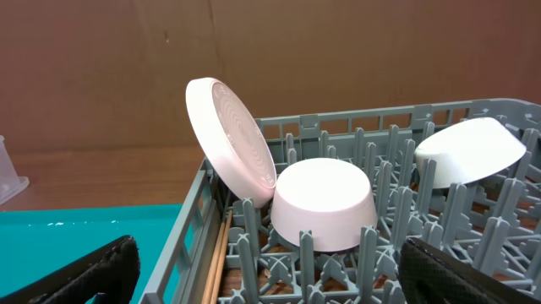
Moving the white bowl at (324,203) toward the white plate at (230,138): is that a move to the left or to the right in this view?
[A] right
[B] left
Answer: [B] left
Is the white bowl at (324,203) narrower than 6.3 cm or not?
[A] No
[B] Yes
Answer: [A] No
To get the white bowl at (324,203) to the white plate at (230,138), which way does it have to go in the frame: down or up?
[A] up
[B] down
Answer: [A] up
